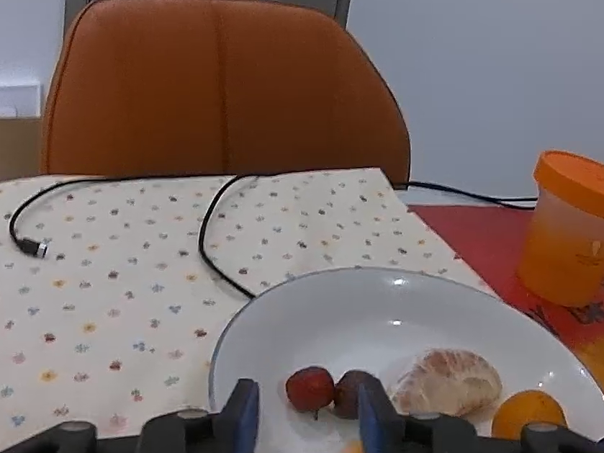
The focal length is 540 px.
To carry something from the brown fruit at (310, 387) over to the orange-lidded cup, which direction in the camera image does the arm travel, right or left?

right

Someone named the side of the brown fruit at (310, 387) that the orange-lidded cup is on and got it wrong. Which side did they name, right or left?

left

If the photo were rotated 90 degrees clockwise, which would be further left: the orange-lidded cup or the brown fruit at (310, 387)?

the brown fruit

